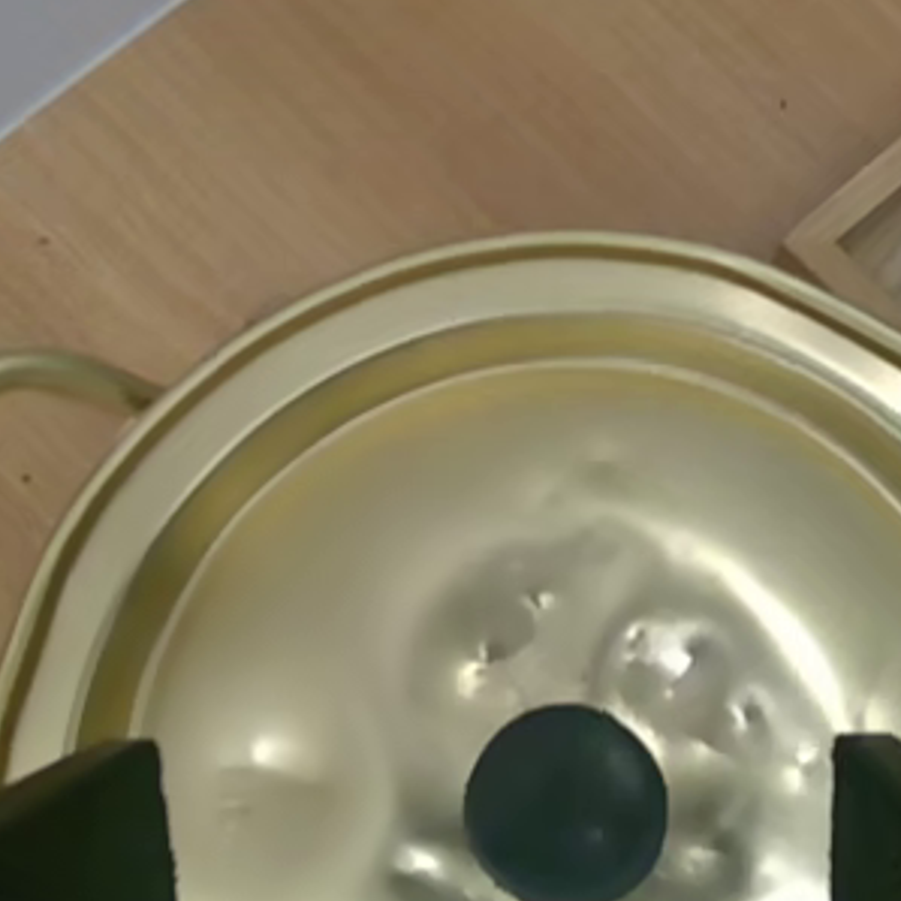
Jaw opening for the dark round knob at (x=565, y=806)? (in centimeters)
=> 2.7 cm
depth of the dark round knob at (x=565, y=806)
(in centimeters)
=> 15.4 cm
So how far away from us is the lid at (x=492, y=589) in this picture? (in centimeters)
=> 17.3 cm
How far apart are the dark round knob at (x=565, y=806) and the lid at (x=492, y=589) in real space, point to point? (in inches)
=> 1.4 in
